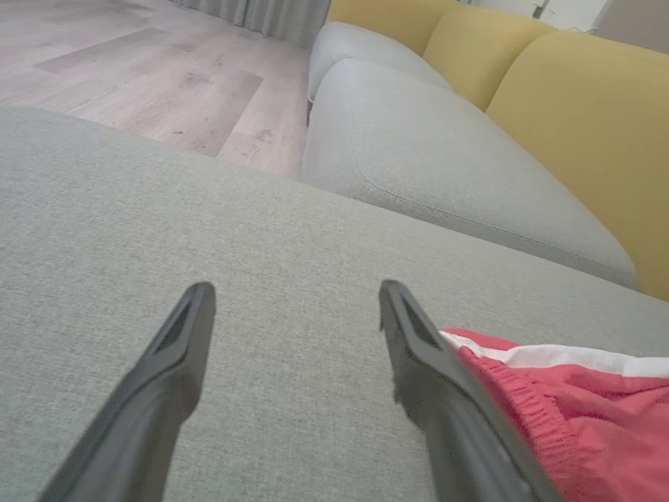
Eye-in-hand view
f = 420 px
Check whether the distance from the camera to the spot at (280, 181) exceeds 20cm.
yes
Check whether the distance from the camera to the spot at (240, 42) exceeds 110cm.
yes
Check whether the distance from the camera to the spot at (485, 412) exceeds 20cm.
no
